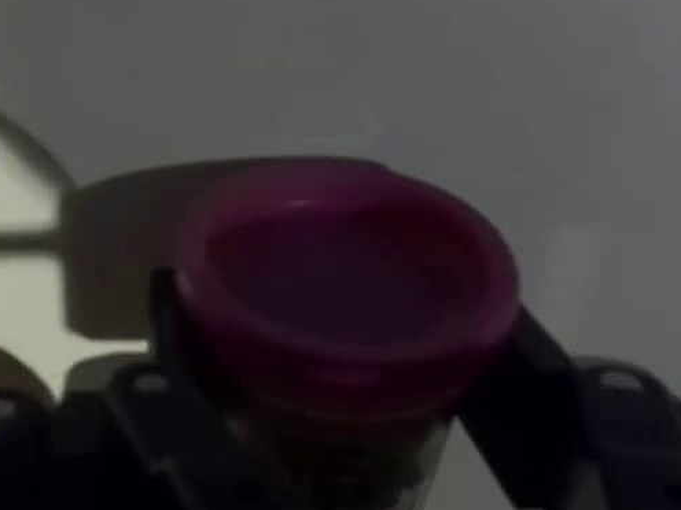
please estimate depth for the purple-lidded tub near <357, 278>
No need to be exact. Spell it out.

sixteen centimetres

What depth would a depth sensor at the camera report for point <349, 316>? No need to be exact. Spell it out.

sixteen centimetres

How far back from the lens is point <227, 357>? No need to be exact. Spell it out.

fourteen centimetres

What's the z-distance of point <504, 274> from the camera? No need to be exact. Spell it out.

sixteen centimetres

Tell me the distance between the camera and point <70, 266>. No need to be exact. Spell it out.

eighteen centimetres

What distance is point <672, 246> from the camera at? No need to be exact. Spell it out.

twenty centimetres

camera to point <510, 291> distance pls
No need to be exact. Spell it out.

sixteen centimetres

Can you tell how far point <378, 498> is from the camera? No need to be exact. Spell it out.

sixteen centimetres

